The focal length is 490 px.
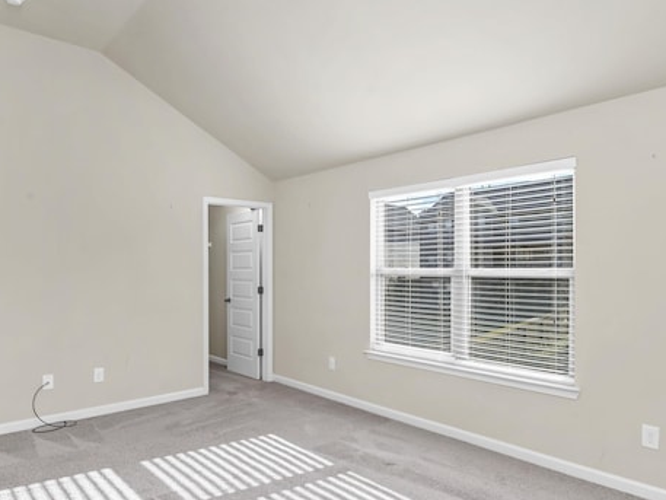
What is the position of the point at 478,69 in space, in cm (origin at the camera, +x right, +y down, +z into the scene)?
(90, -112, 315)

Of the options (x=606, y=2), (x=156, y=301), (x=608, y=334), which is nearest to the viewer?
(x=606, y=2)

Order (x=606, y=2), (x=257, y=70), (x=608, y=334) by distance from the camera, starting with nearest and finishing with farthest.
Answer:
1. (x=606, y=2)
2. (x=608, y=334)
3. (x=257, y=70)

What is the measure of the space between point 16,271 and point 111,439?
61.9 inches

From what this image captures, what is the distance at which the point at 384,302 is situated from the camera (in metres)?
4.56

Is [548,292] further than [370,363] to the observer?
No

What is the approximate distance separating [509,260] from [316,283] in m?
2.16

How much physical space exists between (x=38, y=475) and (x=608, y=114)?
4228mm

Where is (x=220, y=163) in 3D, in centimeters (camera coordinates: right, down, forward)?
(-120, -91, 527)

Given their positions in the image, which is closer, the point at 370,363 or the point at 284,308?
the point at 370,363

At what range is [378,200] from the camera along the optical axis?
181 inches

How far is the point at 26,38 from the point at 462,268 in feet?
13.2

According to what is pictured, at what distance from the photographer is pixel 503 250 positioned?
11.8ft

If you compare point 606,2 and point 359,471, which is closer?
point 606,2

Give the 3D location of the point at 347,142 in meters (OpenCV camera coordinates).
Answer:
(0.13, -0.95, 4.42)

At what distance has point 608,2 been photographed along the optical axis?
2.48m

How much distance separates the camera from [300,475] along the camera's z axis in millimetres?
3124

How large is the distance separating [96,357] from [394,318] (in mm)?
2726

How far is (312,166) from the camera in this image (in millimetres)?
5096

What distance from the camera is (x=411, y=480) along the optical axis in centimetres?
305

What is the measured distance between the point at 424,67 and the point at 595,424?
251 centimetres

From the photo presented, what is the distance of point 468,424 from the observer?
3705 mm

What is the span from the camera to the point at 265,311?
570 centimetres
